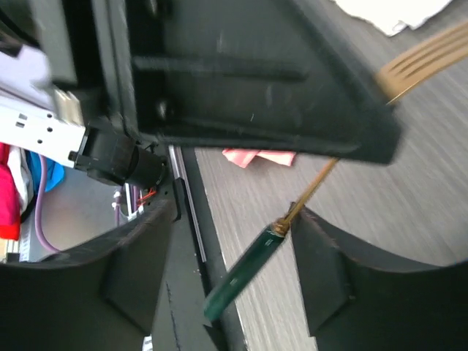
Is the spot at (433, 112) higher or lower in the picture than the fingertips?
higher
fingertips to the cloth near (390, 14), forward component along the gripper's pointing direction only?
28.0 cm
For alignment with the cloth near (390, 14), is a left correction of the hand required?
no
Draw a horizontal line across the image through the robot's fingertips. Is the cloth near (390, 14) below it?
no
